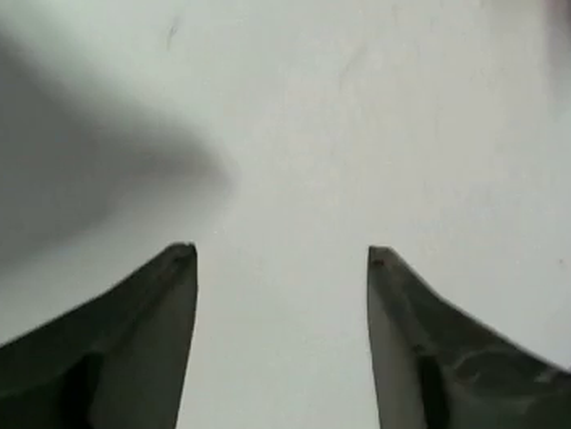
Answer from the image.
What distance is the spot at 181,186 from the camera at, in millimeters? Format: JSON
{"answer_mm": 170}

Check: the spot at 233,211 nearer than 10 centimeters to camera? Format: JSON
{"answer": false}

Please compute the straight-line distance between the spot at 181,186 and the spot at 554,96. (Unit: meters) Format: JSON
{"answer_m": 0.197}

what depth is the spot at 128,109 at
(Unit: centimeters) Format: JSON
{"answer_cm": 14.5}

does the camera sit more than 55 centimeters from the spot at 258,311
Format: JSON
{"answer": false}

